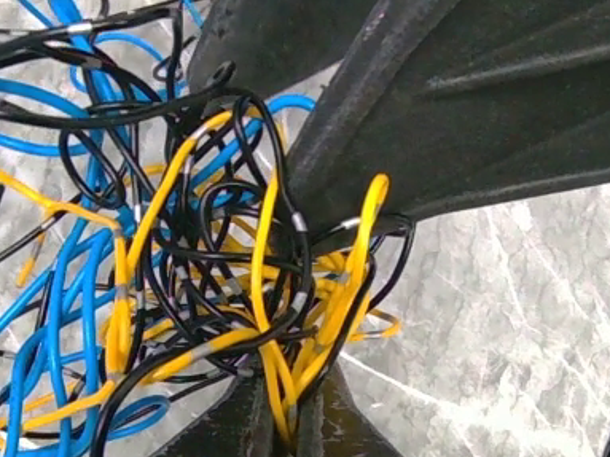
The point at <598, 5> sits 9.9 cm from the camera.
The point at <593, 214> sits 29.2 cm from the camera.
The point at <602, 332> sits 27.4 cm from the camera.
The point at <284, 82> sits 15.3 cm from the camera.
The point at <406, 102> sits 9.9 cm from the camera.
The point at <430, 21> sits 9.0 cm from the camera.
